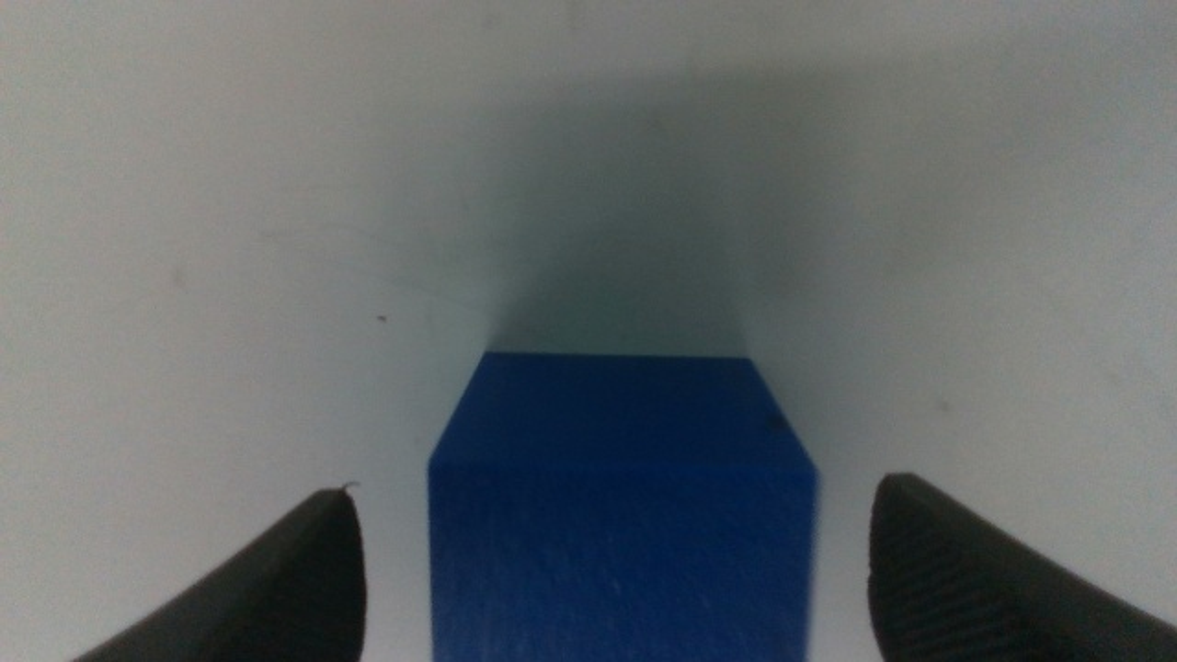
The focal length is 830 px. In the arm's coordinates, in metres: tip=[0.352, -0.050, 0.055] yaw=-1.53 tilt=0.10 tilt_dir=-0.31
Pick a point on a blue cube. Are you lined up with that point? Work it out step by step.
Blue cube: pixel (624, 501)
Going straight down, the gripper lands at: (615, 548)
Error right in the picture ≈ 0.001 m
Error up in the picture ≈ 0.011 m
Picture right, in the arm's axes = (cos(yaw), sin(yaw)) = (cos(-1.53), sin(-1.53)) = (0.041, -0.999)
Picture up, in the arm's axes = (-sin(yaw), cos(yaw)) = (0.999, 0.041)
Move = error right × picture right + error up × picture up = 0.001 × (0.041, -0.999) + 0.011 × (0.999, 0.041) = (0.011, -0.001) m
New position = tip + move = (0.352, -0.050) + (0.011, -0.001) = (0.363, -0.051) m
Length of the move = √(0.011² + (-0.001)²) = 0.011 m
Lined up (within 0.02 m)? 0.011 < 0.02, so yes
